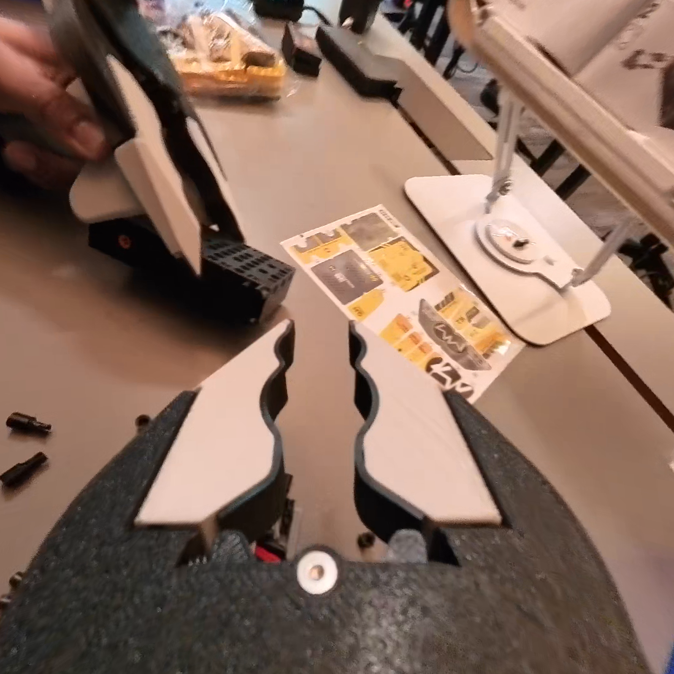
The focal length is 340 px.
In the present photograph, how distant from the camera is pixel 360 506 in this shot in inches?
3.00

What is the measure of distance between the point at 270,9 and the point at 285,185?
36.9 cm

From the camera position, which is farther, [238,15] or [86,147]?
[238,15]

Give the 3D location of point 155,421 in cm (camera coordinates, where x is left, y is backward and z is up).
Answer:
(4.5, -8.2, -2.1)

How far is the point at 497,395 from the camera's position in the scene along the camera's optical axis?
0.866 feet

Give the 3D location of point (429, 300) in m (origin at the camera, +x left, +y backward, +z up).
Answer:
(-0.079, -0.299, 0.030)

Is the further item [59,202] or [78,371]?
[59,202]

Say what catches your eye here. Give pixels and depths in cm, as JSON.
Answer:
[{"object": "block", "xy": [246, 277], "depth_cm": 18.2}, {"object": "sheet", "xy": [404, 299], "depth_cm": 29.0}]

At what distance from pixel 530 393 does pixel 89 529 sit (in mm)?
297

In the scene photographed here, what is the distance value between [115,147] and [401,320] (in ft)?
0.676

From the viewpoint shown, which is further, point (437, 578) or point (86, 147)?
point (86, 147)

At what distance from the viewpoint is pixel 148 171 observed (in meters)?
0.160

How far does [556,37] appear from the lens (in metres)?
0.240

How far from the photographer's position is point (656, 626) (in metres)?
0.202

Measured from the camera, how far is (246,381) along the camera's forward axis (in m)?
0.097

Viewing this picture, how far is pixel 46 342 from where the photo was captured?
18.0 cm

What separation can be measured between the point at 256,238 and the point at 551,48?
0.774 feet

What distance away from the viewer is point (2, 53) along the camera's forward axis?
0.542ft
